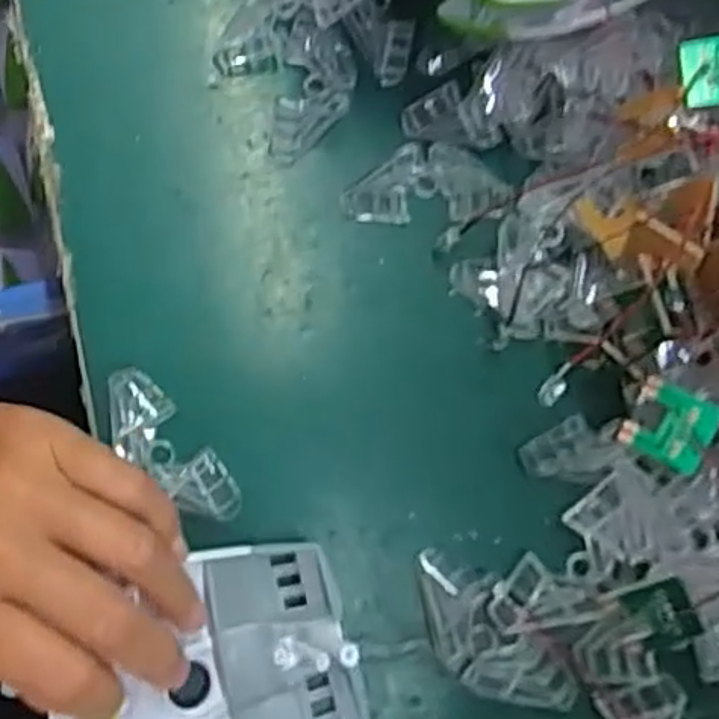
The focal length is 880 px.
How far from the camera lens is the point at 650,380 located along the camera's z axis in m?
0.332

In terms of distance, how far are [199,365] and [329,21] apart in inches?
5.86

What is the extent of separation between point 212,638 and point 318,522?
56mm

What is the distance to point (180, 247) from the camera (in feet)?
1.096

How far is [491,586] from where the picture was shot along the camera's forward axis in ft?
1.106

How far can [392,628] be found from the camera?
333 mm

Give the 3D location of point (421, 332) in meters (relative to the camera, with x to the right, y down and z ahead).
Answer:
(0.022, -0.012, 0.352)

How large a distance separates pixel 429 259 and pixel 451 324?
27mm

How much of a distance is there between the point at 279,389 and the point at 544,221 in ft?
0.390

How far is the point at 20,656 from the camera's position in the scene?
0.241 meters

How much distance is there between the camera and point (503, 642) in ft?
1.103

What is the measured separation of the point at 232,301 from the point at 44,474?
10.8 centimetres

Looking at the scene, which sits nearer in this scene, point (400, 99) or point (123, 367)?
point (123, 367)

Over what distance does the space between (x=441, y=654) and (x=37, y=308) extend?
0.215m

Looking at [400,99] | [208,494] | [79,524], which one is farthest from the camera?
[400,99]

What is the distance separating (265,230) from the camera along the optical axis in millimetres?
345

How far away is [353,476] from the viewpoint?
1.119 feet

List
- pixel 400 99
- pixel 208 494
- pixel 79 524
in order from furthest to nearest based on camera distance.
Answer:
pixel 400 99, pixel 208 494, pixel 79 524

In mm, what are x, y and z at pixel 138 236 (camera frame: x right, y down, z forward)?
(-85, -47, 330)

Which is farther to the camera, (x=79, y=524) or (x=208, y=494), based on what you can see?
(x=208, y=494)

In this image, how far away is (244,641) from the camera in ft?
1.028

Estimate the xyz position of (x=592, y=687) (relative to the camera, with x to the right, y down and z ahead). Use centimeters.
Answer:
(7.6, 11.0, 33.6)
